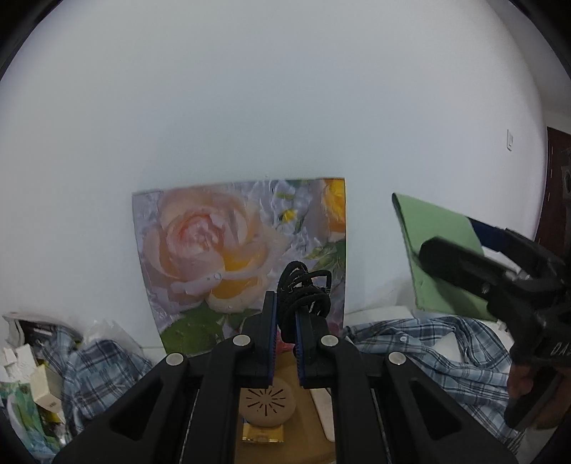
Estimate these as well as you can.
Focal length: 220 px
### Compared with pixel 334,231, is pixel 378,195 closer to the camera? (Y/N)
N

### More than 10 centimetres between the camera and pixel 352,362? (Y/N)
N

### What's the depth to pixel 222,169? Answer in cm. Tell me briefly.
About 27.6 centimetres from the camera.

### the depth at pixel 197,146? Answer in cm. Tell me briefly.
Somewhere near 25.7 centimetres.

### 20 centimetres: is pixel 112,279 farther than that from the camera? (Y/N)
Y

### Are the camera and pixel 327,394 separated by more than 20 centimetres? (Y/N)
Y

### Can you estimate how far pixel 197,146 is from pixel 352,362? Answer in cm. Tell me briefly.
Best guess: 29.0 centimetres.

